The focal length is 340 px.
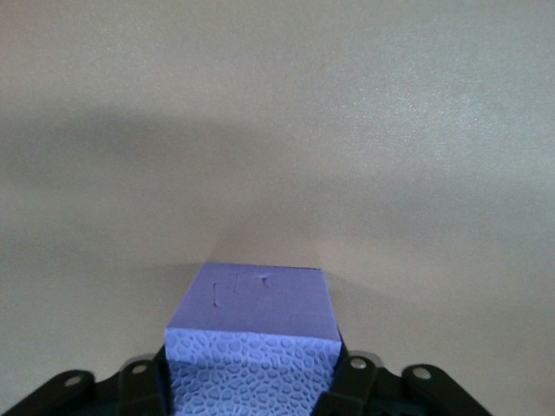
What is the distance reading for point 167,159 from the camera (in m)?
0.157

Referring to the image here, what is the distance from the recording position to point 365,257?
0.171 metres

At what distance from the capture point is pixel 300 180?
160 mm

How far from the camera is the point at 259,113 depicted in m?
0.154

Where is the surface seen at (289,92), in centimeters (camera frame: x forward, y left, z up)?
(15.2, -0.4, 5.3)

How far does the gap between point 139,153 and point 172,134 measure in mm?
18

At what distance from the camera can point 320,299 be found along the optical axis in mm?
143

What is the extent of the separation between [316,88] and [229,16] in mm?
49

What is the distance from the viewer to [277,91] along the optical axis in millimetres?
152

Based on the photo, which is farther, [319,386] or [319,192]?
[319,192]

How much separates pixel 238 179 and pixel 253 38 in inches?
2.48

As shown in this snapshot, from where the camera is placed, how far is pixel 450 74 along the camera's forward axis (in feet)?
0.497

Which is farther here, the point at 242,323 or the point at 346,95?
the point at 346,95

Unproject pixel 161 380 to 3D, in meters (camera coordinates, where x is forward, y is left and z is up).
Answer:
(0.110, 0.039, -0.057)

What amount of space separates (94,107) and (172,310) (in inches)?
4.17

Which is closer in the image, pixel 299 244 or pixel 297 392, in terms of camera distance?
pixel 297 392

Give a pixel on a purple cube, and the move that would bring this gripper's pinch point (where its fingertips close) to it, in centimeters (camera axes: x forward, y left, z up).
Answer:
(251,334), offset (-4.9, -0.1, 1.6)

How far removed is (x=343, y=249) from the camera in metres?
0.170
